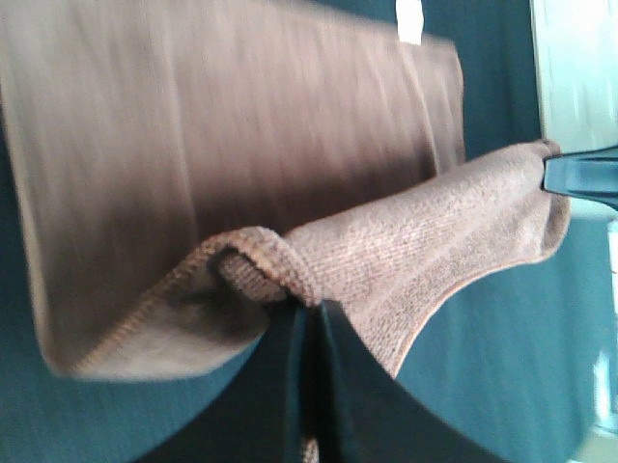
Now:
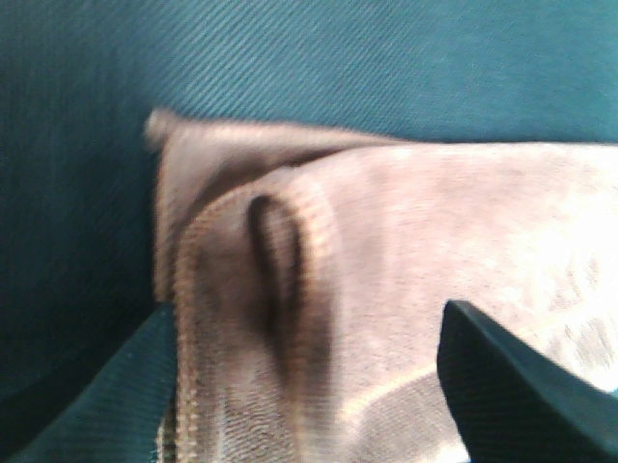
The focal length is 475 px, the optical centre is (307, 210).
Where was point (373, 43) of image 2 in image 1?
out of view
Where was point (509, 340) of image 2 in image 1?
on the gripper
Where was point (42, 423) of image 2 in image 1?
on the gripper
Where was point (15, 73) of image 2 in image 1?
out of view
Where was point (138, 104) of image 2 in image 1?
out of view
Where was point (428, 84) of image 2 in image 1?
out of view
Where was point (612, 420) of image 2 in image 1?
on the gripper
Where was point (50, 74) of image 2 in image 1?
out of view
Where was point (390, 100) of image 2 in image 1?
out of view
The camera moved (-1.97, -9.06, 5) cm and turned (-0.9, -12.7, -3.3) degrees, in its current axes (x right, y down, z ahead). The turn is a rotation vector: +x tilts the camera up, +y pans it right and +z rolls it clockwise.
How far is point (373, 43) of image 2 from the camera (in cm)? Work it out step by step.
Match in image 1: out of view, so can't triangulate
Depth by eye: about 17.1 cm
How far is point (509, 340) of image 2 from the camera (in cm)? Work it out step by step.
Match in image 1: it moves with the camera, so can't triangulate
Depth by eye: about 9.6 cm
